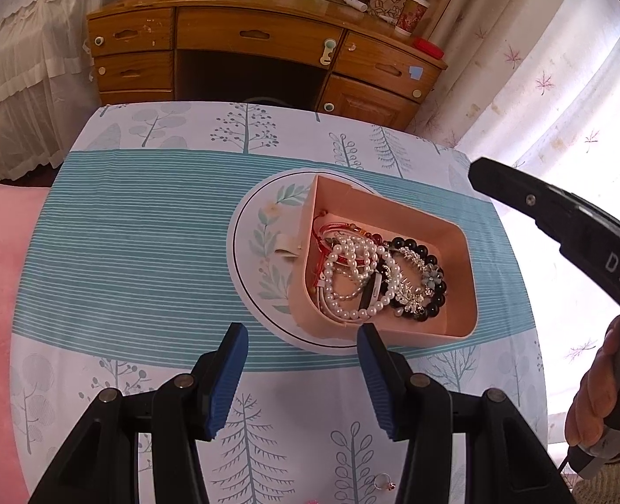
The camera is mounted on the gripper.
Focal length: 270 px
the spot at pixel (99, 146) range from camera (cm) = 25
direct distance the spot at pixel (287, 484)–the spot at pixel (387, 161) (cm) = 39
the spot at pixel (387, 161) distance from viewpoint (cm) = 36
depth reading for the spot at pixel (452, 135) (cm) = 65
